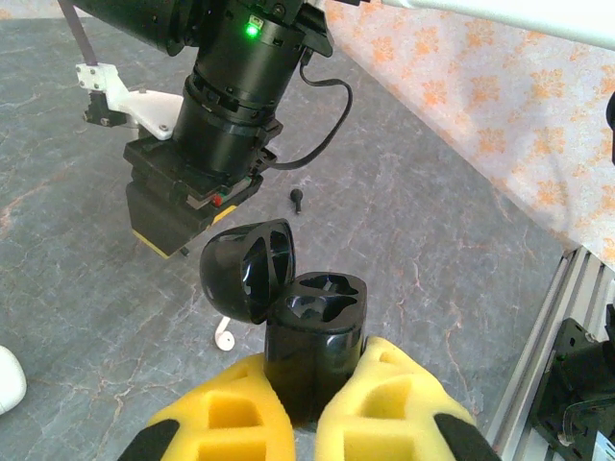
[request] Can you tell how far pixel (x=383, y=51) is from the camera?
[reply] It's roughly 77 centimetres from the lens.
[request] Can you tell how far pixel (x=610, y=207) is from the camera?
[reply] It's roughly 63 centimetres from the lens.
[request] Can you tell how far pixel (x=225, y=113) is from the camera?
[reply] It's roughly 22 centimetres from the lens.
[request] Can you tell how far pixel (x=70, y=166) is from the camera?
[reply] It's roughly 37 centimetres from the lens.
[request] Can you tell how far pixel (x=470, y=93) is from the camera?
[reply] It's roughly 70 centimetres from the lens.
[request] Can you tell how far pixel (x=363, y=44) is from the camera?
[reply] It's roughly 79 centimetres from the lens.
